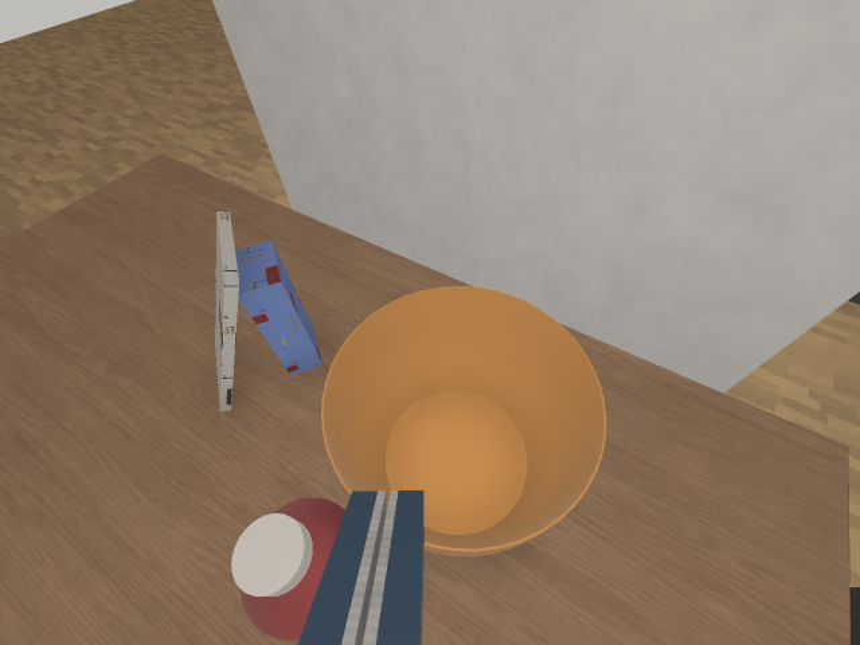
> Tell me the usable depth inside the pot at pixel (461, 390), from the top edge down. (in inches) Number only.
5
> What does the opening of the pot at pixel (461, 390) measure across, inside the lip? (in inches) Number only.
6
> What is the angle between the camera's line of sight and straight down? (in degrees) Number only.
36
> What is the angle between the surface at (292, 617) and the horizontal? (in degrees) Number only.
59
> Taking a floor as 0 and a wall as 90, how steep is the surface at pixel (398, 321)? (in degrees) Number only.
88
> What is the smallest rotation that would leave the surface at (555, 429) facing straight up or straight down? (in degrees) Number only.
78
